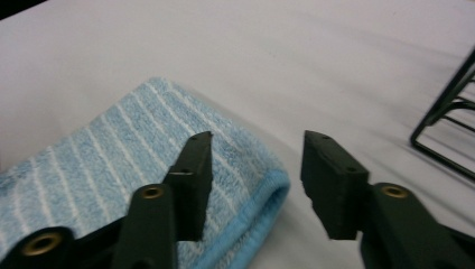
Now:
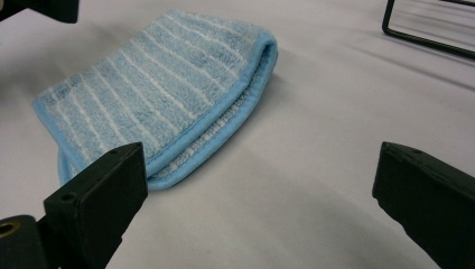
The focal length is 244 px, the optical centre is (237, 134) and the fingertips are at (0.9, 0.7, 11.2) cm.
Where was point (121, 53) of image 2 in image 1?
[88, 133]
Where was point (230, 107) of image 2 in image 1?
[224, 254]
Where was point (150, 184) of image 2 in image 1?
out of view
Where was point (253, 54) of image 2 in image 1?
[258, 192]
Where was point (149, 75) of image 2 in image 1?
[120, 182]
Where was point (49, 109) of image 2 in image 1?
out of view
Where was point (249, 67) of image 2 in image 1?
[252, 208]
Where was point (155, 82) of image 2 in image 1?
[127, 196]
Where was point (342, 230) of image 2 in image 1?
out of view
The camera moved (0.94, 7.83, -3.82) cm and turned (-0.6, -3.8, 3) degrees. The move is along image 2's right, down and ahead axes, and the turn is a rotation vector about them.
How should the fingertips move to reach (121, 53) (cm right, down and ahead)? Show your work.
Same point in image 1: (88, 133)
Lens distortion: small
With the camera's turn undone = (88, 133) rotated by (0.6, 3.8, -3) degrees = (109, 138)
Parallax in y = 138 - 53 = 85 px
Pixels from centre = 138 - 134 = 4 px
Depth = (focal length * move down - pixels from centre * move ahead) / parallax = (244 * 7.83 - 4 * (-3.82)) / 85 = (1910.52 - (-15.28)) / 85 = 1925.8 / 85 = 22.7 cm
Right of the camera = (x - centre x) * depth / focal length = (121 - 237) * 22.7 / 244 = -10.8 cm
Down from the camera = (y - centre y) * depth / focal length = (53 - 134) * 22.7 / 244 = -7.5 cm
Offset = (right, down, depth) - fingertips = (-10.8, -7.5, 22.7) - (0.9, 0.7, 11.2) = (-11.7, -8.2, 11.5) cm
Between the fingers? no
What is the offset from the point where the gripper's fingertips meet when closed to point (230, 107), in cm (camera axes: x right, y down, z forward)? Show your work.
Same point in image 1: (224, 254)
Lens distortion: small
With the camera's turn undone = (224, 254) rotated by (0.6, 3.8, -3) degrees = (246, 251)
Parallax in y = 251 - 107 = 144 px
Pixels from centre = 251 - 134 = 117 px
Depth = (focal length * move down - pixels from centre * move ahead) / parallax = (244 * 7.83 - 117 * (-3.82)) / 144 = (1910.52 - (-446.94)) / 144 = 2357.46 / 144 = 16.4 cm
Right of the camera = (x - centre x) * depth / focal length = (230 - 237) * 16.4 / 244 = -0.5 cm
Down from the camera = (y - centre y) * depth / focal length = (107 - 134) * 16.4 / 244 = -1.8 cm
Offset = (right, down, depth) - fingertips = (-0.5, -1.8, 16.4) - (0.9, 0.7, 11.2) = (-1.4, -2.5, 5.2) cm
Between the fingers? no
